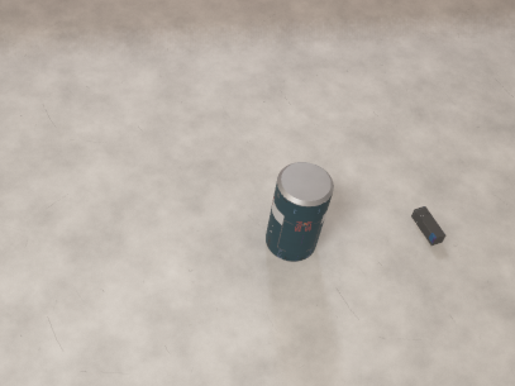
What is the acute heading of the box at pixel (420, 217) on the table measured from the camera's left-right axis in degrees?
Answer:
66°
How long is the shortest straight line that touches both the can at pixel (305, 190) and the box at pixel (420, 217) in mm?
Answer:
140 mm
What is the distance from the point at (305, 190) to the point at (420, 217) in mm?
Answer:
209 mm
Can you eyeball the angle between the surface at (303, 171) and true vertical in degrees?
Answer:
90°
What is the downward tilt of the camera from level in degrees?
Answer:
50°
